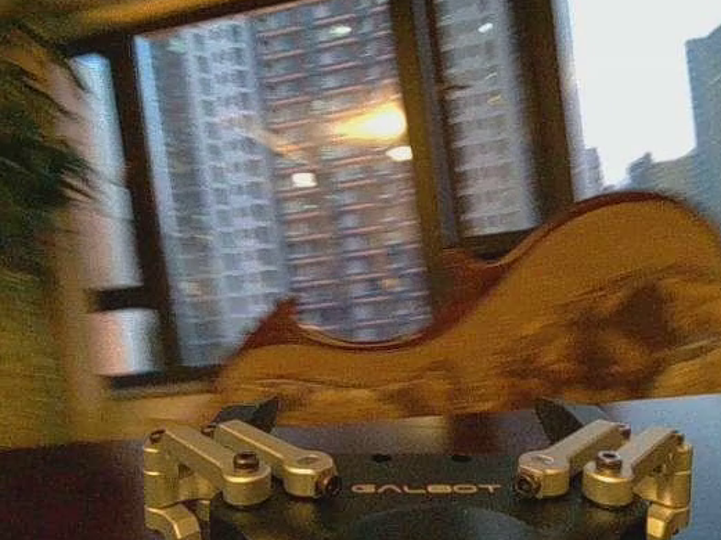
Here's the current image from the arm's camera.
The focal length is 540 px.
I need to know which is nearer the camera, point (x=620, y=110) or point (x=212, y=13).
[a] point (x=620, y=110)
[b] point (x=212, y=13)

[a]

Can you tell how far point (x=480, y=287) is from the camera?
[a] 1.47 meters
[b] 4.48 meters
[c] 2.56 meters

[a]

So how far away from us is point (x=669, y=27) in this picture?
[a] 3.27 meters
[b] 5.64 meters
[c] 1.89 meters

[c]

How far is point (x=226, y=75) from me, looking through this camera?
[a] 2.27 meters
[b] 1.17 meters
[c] 4.38 meters

[a]

